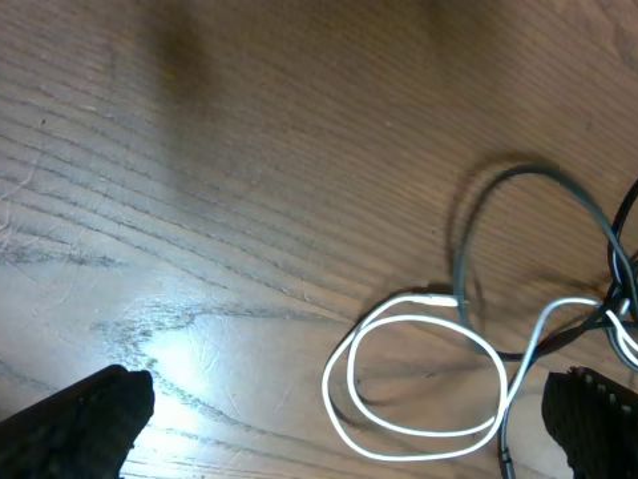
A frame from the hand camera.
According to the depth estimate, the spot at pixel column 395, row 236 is 21.3 cm from the camera.
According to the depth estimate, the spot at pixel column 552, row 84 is 20.8 cm from the camera.
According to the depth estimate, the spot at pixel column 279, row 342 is 21.7 cm from the camera.
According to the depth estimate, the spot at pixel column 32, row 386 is 19.4 cm from the camera.
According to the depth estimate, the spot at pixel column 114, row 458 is 9.2 cm from the camera.
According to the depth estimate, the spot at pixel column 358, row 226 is 20.7 cm from the camera.
